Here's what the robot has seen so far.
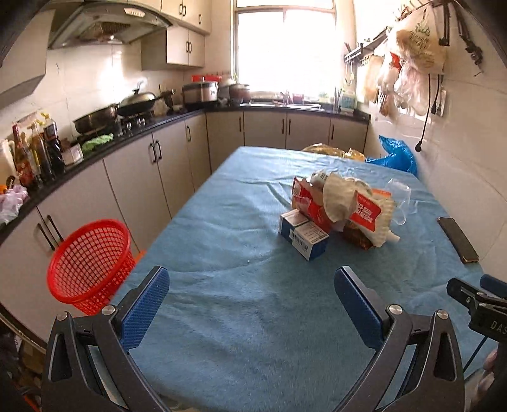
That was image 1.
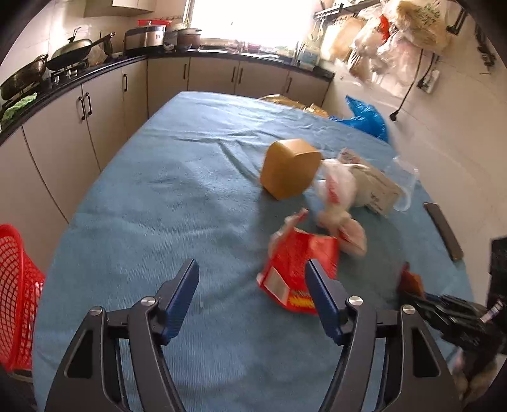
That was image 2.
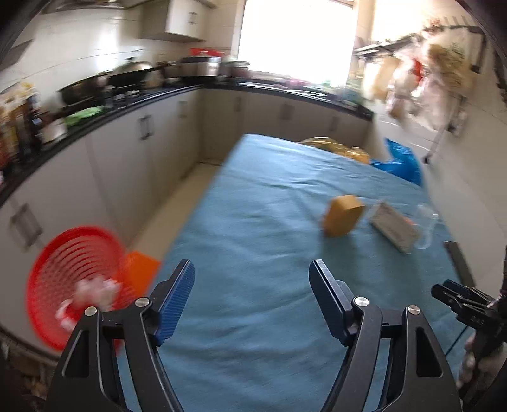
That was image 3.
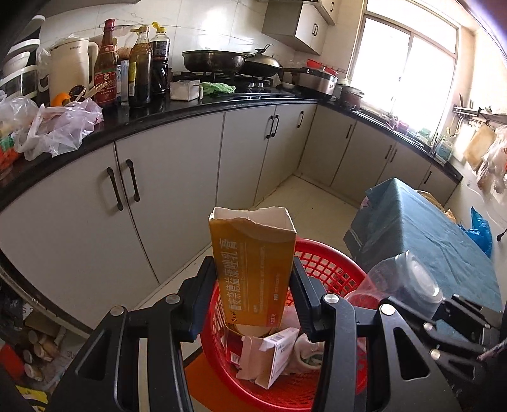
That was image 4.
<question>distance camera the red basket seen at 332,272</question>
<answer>235 mm</answer>
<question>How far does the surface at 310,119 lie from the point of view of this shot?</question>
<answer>1397 mm</answer>
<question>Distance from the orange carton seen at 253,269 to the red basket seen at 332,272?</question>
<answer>178 mm</answer>
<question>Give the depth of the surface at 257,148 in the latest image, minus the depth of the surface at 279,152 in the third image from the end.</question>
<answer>745 mm</answer>
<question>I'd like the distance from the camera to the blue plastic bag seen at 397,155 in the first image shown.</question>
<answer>748 mm</answer>
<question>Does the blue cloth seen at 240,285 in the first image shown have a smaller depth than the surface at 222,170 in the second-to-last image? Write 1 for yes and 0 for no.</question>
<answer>1</answer>
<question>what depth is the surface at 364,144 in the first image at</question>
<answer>1404 mm</answer>
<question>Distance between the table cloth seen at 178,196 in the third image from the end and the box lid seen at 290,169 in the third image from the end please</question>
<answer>118 mm</answer>
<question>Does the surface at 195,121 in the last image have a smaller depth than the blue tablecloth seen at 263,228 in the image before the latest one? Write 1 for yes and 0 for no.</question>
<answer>0</answer>
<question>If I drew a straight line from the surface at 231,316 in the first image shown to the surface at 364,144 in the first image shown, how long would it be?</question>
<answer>1709 mm</answer>
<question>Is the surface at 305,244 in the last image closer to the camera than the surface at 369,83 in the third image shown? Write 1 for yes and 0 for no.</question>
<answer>1</answer>
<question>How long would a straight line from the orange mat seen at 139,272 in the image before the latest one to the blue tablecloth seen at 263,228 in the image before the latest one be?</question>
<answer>308 mm</answer>
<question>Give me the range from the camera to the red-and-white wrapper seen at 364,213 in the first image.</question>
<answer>231 mm</answer>
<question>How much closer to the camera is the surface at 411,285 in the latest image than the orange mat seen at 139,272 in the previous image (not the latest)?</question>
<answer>283 mm</answer>
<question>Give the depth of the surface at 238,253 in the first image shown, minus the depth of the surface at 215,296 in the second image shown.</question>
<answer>136 mm</answer>
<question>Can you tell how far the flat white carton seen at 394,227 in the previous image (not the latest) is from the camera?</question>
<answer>294 mm</answer>
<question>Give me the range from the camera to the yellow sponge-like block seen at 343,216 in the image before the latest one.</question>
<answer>264 mm</answer>
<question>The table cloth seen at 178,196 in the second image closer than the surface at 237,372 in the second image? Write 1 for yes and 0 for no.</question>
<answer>0</answer>
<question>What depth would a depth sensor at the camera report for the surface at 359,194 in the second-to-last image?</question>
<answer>415 mm</answer>
